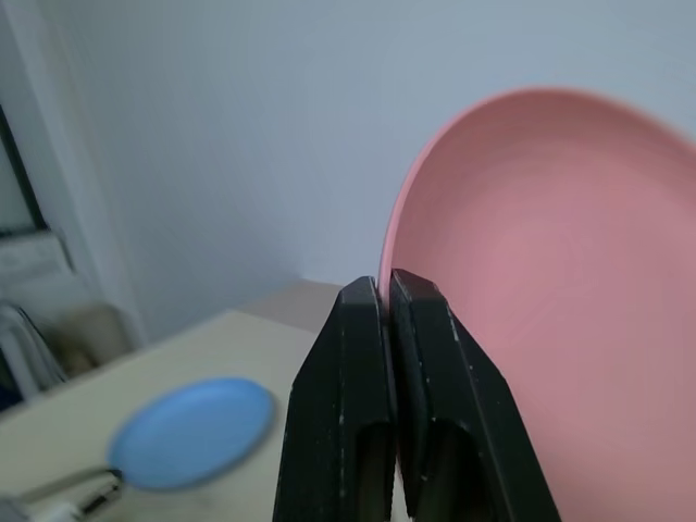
[request] Estimate, in the real 3D scene, the distance from the pink plate seen at (545, 317) to the point at (568, 204).
[reply] About 4.1 centimetres
[request] please estimate depth for the pink plate seen at (545, 317)
[reply] About 13.2 centimetres
[request] Any idea how far the point at (626, 318) is from the point at (518, 141)?
[reply] About 6.8 centimetres
[request] Estimate depth: the point at (518, 141).
[reply] About 13.9 centimetres
[request] Range to the point at (568, 204)?
[reply] About 14.5 centimetres
